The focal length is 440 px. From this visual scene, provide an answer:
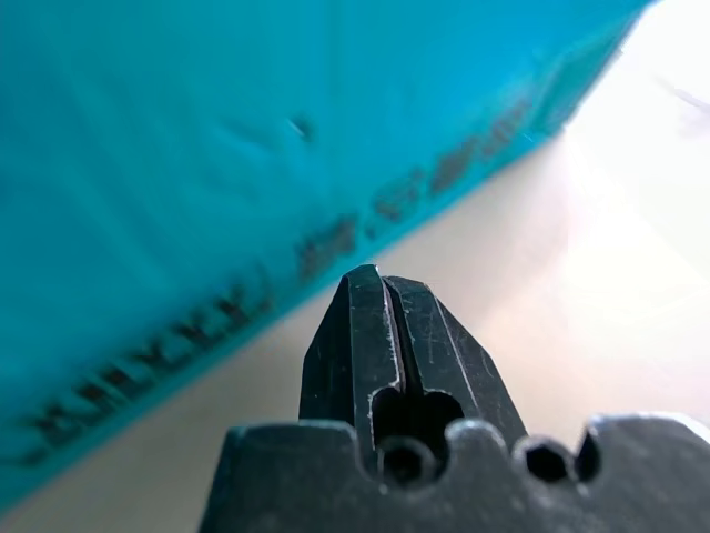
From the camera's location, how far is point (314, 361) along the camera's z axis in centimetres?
7.1

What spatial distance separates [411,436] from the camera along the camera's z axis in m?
0.068

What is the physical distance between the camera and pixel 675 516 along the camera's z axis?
45 millimetres

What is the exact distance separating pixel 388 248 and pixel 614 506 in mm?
112

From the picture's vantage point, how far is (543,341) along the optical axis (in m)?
0.140

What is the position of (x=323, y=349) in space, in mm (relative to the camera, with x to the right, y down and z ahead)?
(-4, 14, 72)

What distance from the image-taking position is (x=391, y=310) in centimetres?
7.8

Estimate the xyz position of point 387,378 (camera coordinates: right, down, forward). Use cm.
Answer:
(0.5, 1.6, 6.3)

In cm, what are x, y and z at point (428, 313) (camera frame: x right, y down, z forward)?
(1.4, 0.8, 7.6)

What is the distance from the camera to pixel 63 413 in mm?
97

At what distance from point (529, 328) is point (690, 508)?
0.326 ft

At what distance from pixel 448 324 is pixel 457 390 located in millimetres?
15

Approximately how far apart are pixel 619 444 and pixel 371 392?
0.099ft

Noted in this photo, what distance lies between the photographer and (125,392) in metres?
0.106

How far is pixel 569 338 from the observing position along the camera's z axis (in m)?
0.142

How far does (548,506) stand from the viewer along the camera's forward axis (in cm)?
4.5

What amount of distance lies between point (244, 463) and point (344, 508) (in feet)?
0.040

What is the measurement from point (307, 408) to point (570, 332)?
4.36 inches
